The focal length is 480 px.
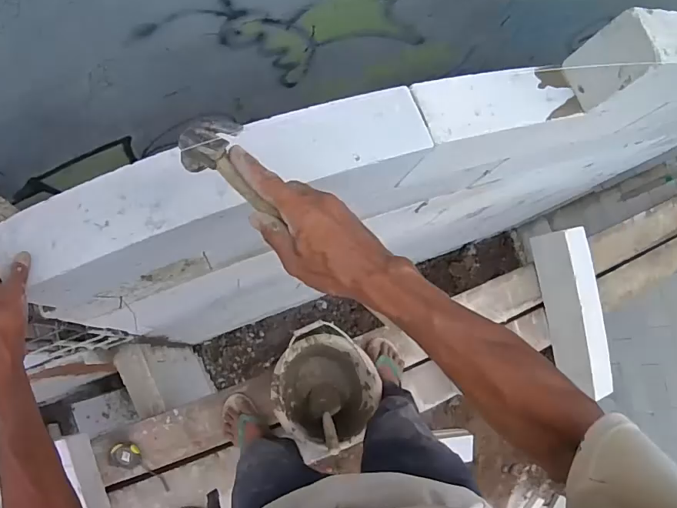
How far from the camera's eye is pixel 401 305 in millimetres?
398

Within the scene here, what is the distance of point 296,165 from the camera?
0.588 meters

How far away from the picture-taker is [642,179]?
88.05 inches

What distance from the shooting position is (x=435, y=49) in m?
1.964

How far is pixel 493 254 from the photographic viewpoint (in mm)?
3663

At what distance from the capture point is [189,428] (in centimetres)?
124.5

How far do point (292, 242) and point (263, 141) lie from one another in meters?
0.208

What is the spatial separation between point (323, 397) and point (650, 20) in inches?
47.56

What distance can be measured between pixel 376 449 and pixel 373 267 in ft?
1.527

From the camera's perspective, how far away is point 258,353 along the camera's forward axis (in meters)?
2.932

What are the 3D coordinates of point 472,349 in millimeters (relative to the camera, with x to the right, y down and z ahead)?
(112, 78, 380)

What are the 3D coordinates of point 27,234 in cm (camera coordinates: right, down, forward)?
(-39.1, -3.4, 50.6)

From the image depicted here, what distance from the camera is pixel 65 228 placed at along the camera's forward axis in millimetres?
517

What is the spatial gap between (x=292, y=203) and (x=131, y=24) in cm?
110.3

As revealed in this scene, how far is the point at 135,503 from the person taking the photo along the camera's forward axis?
1208 millimetres

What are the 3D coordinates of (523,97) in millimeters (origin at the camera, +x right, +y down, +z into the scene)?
(293, -258, 693)

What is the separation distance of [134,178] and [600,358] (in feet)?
4.888
